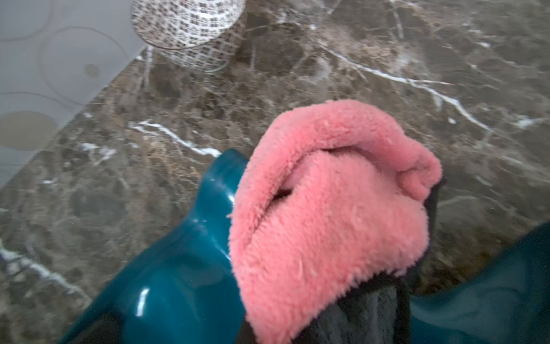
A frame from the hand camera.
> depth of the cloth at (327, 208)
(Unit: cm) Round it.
7 centimetres.
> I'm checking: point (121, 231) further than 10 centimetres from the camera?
Yes.
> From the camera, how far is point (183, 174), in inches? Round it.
8 inches.
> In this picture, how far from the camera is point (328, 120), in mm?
77 millimetres.
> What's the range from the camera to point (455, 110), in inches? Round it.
8 inches.
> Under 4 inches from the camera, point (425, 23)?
No.
